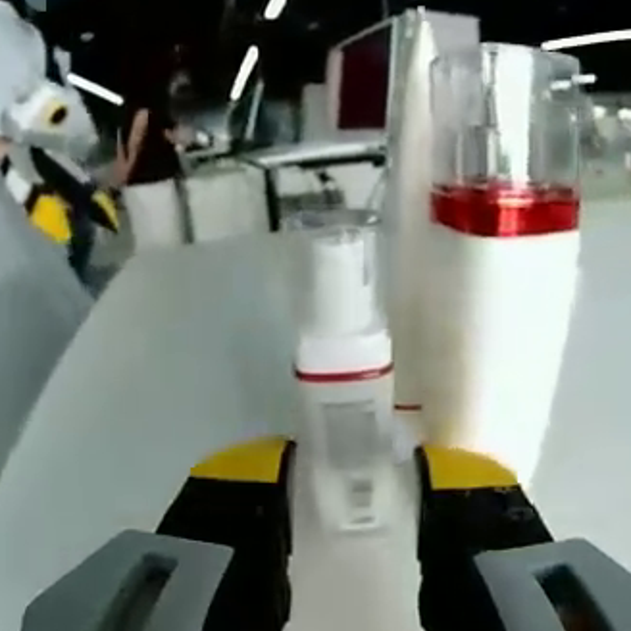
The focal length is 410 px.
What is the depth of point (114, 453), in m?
0.170
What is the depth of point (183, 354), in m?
0.276
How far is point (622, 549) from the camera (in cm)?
10.2
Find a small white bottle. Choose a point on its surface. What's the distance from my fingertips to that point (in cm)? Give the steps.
Where the fingertips would meet: at (391, 423), depth ≈ 12.8 cm
Small white bottle: at (343, 356), depth ≈ 10.7 cm
Ahead = object depth - fingertip depth = 10.7 - 12.8 = -2.1 cm
Right of the fingertips ≈ -1.5 cm
Down from the fingertips ≈ -2.9 cm
Straight-line distance = sqrt(ahead^2 + right^2 + down^2) = sqrt((-2.1)^2 + (-1.5)^2 + (-2.9)^2) = 3.9 cm
